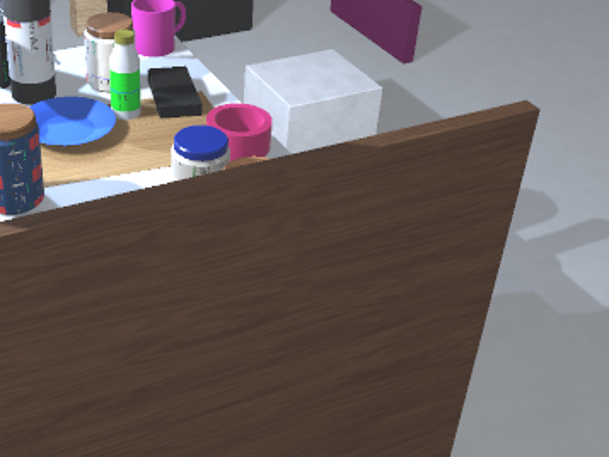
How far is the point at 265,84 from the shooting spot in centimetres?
269.3

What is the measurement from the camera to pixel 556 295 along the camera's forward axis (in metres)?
2.440

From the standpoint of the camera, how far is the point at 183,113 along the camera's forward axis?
1479mm

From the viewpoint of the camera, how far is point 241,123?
4.745 feet

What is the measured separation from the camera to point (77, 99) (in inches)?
57.73

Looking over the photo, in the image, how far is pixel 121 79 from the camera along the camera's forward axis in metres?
1.417

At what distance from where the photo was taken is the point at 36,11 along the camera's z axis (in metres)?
1.385

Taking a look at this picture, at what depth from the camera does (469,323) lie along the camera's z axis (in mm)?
1110
